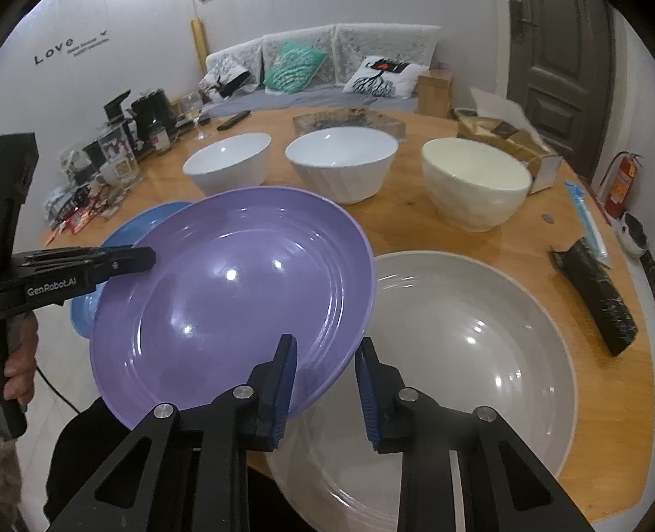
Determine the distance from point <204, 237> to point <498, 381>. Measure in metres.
0.25 m.

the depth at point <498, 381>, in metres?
0.14 m.

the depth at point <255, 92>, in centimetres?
160 cm.

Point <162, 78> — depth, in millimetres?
1452 mm.

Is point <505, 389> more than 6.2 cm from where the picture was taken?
Yes.

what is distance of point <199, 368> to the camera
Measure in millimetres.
145 mm.

